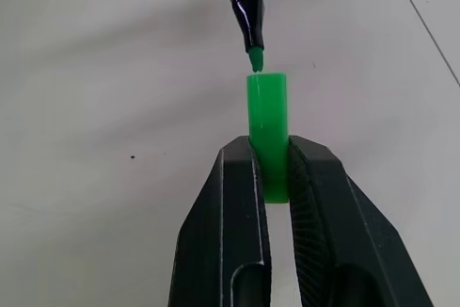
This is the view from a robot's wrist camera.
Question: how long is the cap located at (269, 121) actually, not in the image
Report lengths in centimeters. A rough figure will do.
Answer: 3 cm, roughly.

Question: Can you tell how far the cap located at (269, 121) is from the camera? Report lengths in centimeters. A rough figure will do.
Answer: Estimated at 9 cm.

